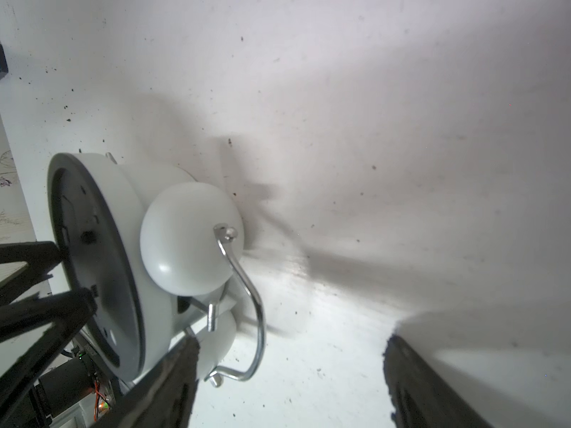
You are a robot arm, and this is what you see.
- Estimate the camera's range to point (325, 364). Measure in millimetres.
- Approx. 118 mm.
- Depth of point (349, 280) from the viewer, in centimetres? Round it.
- Approx. 10 cm.
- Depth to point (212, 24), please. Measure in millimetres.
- Approx. 108 mm.
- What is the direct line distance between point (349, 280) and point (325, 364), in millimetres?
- Approx. 47 mm.
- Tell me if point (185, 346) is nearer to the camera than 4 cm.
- No.
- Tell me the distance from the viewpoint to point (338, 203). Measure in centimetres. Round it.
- Approx. 9 cm.
